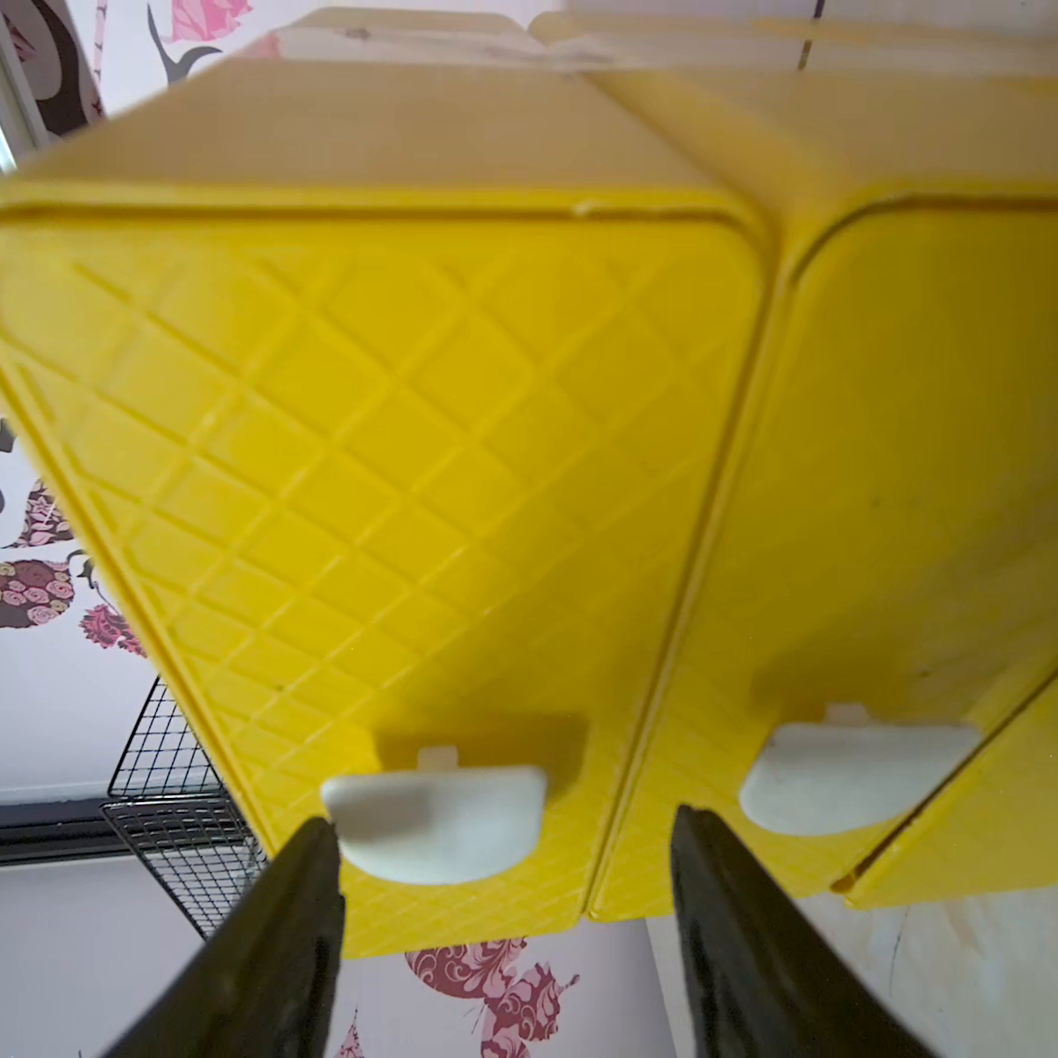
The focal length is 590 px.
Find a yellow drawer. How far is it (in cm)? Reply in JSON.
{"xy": [353, 314], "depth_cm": 5.4}
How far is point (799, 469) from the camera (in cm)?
6.8
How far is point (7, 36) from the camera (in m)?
0.29
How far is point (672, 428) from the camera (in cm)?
6.2
